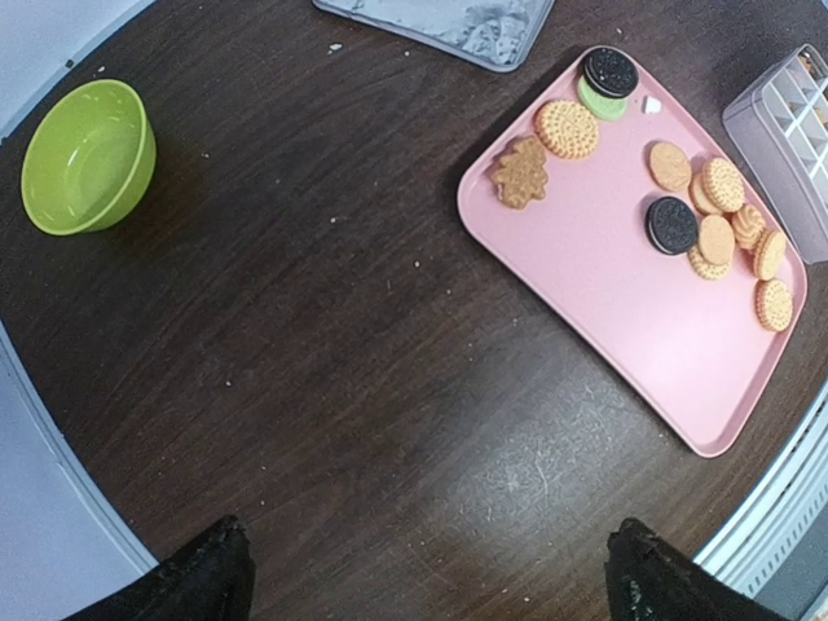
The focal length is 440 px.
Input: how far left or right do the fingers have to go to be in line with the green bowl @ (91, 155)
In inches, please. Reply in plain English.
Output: Maybe 10.3 inches to the left.
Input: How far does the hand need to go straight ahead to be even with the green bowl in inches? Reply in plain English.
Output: Close to 8.5 inches.
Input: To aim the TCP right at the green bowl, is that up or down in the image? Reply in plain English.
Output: Needs to go up.
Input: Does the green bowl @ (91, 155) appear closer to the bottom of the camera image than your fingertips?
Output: No.
